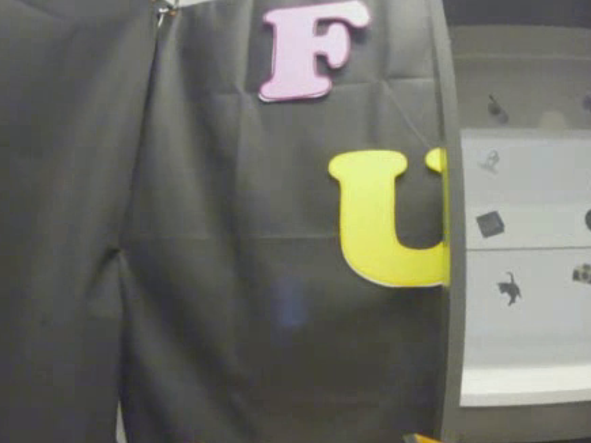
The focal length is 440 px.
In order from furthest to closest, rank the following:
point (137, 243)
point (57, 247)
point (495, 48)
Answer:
1. point (137, 243)
2. point (57, 247)
3. point (495, 48)

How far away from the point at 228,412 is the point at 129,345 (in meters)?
0.323

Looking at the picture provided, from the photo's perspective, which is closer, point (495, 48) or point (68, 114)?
point (495, 48)

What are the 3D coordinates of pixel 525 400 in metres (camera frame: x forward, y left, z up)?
(0.354, -0.226, -0.201)

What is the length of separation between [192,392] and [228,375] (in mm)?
122

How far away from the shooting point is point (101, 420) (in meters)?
0.922

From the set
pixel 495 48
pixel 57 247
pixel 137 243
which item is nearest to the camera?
pixel 495 48

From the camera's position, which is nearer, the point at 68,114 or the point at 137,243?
the point at 68,114

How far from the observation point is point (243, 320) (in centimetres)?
98.1

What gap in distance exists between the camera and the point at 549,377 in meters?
0.402

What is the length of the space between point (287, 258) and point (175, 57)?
2.532 ft

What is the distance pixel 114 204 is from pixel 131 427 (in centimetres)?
70.1

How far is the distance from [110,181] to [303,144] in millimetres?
511

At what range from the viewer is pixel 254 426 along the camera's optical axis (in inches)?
37.39

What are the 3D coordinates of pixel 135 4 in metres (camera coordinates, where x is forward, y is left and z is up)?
(1.162, 0.516, 0.784)

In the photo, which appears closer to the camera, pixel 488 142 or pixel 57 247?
pixel 488 142

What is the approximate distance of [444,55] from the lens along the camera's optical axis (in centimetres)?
40.7

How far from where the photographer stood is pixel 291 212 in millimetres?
987

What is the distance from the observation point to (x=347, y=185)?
0.954 metres

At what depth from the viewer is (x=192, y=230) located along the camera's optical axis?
3.428ft

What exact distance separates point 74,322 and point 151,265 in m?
0.259

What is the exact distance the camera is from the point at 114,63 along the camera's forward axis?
1087mm

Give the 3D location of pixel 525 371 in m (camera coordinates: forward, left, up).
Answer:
(0.439, -0.273, -0.203)
